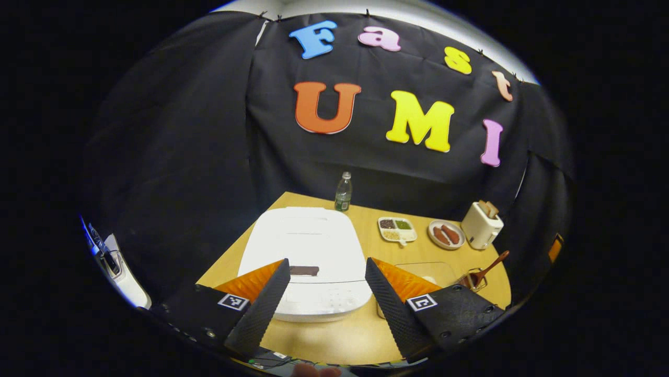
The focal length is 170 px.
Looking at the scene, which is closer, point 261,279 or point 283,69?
point 261,279

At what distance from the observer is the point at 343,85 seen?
0.621 m

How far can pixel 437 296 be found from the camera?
0.205 feet

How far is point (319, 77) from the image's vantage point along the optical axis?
61.6 cm

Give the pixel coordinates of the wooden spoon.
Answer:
(488, 269)

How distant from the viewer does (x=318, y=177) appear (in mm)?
812

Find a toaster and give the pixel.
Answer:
(481,224)

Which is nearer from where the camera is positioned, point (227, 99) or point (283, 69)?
point (227, 99)

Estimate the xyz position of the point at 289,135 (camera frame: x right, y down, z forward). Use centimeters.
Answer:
(-21.1, -30.5, 74.9)

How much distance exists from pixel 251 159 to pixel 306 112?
39.3 cm

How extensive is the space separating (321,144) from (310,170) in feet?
0.519

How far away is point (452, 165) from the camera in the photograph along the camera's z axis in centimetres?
68.5

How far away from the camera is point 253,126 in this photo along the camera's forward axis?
0.726 meters

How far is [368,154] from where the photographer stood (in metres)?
0.741

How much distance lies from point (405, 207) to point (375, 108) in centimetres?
57.7

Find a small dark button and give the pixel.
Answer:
[304,270]

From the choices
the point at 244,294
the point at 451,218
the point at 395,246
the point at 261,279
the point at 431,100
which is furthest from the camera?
the point at 451,218

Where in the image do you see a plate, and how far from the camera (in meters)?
[446,234], 0.565 meters

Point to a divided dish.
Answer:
[397, 230]

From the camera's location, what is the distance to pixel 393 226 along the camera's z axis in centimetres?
60.8

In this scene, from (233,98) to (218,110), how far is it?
0.105m

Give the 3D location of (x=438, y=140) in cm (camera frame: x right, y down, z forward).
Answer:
(50.9, -27.5, 65.4)

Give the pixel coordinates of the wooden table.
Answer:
[339,335]
